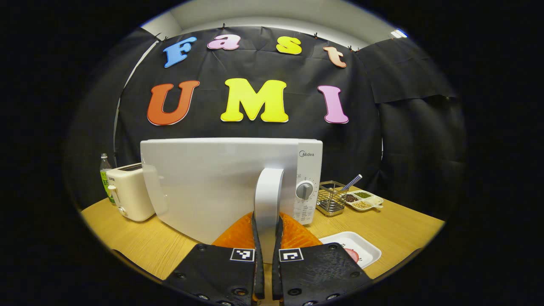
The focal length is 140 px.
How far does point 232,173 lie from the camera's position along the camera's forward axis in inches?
5.30

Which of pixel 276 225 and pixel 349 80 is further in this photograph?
pixel 349 80

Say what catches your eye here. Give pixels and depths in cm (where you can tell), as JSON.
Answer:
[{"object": "microwave oven", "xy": [229, 178], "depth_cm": 13.7}, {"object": "white tray", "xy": [355, 248]}, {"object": "round dial", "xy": [304, 191], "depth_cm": 26.9}]

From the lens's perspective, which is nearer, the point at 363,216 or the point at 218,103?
the point at 363,216

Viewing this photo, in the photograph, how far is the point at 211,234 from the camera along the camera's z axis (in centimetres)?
15.8

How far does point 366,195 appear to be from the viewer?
1.403ft

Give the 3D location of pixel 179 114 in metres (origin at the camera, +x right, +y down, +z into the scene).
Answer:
(-0.443, -0.227, 0.532)

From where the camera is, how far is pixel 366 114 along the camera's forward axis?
70.6 centimetres

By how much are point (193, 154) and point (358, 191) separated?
61.2 cm

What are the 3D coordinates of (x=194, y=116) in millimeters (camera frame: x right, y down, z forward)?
(-367, -212, 560)

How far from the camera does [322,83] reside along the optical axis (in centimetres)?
68.6

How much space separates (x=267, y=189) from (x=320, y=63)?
99.7 cm

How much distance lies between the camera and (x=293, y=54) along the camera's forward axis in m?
0.641

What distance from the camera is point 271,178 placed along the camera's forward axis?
116 millimetres

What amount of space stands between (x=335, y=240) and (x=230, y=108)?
2.303 ft

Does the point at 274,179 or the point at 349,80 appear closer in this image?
the point at 274,179

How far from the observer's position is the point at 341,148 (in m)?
0.700

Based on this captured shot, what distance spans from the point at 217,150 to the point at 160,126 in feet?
2.088
